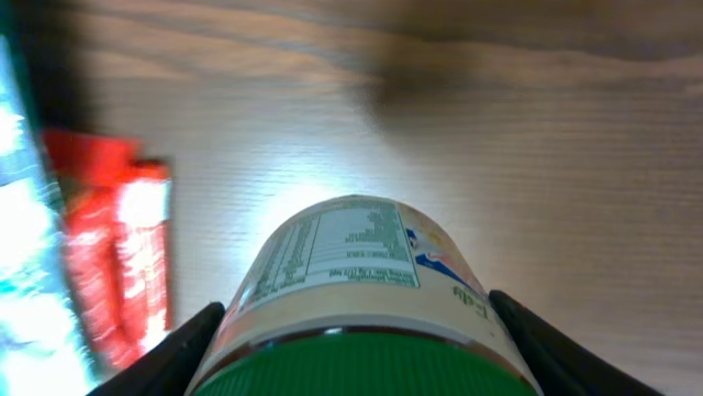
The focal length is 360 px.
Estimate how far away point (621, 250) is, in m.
0.196
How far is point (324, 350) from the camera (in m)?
0.055
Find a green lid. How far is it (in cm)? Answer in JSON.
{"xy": [357, 363], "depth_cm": 5.3}
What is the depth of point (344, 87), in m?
0.181
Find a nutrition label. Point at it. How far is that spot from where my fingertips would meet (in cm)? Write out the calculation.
Where the fingertips would meet: pixel (347, 327), depth ≈ 9.5 cm
Nutrition label: pixel (343, 243), depth ≈ 7.7 cm
Forward = object depth - fingertip depth = 7.7 - 9.5 = -1.8 cm
Right of the fingertips ≈ -0.1 cm
Down from the fingertips ≈ -2.5 cm
Straight-line distance = √(forward² + right² + down²) = √((-1.8)² + (-0.1)² + (-2.5)²) = 3.1 cm
